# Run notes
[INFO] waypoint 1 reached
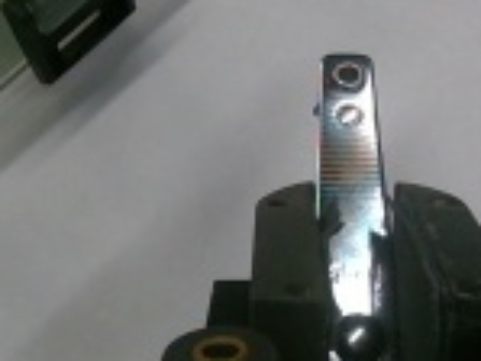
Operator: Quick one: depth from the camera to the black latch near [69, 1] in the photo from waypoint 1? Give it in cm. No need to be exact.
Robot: about 14 cm
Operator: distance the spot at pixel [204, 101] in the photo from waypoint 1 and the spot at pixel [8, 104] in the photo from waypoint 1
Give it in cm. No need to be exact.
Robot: about 4 cm
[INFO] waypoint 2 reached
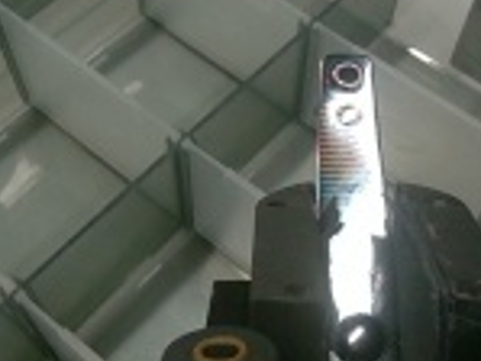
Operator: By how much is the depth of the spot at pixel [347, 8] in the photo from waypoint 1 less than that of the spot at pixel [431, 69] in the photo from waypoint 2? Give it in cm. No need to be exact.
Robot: 6 cm
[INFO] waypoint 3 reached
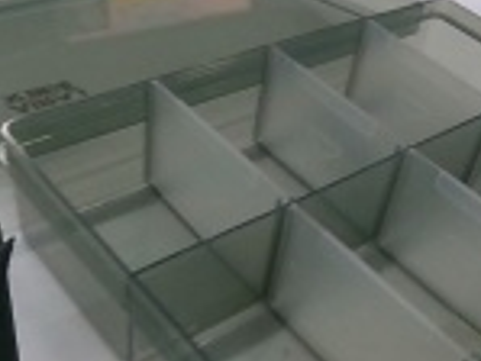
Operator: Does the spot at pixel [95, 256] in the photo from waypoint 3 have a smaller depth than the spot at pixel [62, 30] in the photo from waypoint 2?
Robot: yes
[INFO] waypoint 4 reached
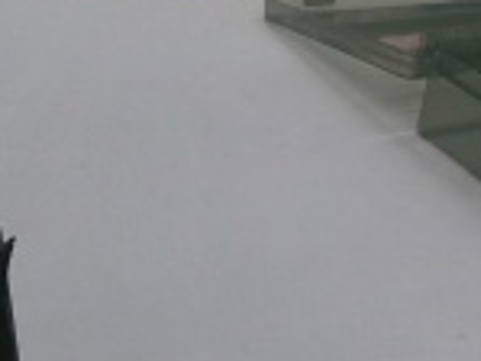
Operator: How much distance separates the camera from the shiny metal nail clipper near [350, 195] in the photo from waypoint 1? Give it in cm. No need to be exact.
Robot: about 10 cm
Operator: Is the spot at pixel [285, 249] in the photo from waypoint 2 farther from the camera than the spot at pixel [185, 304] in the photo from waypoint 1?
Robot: no
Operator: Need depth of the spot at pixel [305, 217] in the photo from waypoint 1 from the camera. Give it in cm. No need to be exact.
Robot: about 10 cm
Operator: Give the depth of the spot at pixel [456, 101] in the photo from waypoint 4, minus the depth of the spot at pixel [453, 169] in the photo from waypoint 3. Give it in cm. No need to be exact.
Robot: 4 cm
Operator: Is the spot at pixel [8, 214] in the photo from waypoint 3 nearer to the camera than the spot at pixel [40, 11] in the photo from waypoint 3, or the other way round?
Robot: the spot at pixel [8, 214] in the photo from waypoint 3
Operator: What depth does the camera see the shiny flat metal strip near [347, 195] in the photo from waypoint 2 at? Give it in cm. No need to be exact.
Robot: about 11 cm
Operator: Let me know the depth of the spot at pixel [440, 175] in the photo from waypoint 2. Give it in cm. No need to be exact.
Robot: about 18 cm
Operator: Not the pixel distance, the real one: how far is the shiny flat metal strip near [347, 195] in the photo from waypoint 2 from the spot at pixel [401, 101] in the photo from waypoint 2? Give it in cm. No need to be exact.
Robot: about 8 cm
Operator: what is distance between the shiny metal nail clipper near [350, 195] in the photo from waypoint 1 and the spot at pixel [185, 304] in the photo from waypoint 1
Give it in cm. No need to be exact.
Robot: about 5 cm
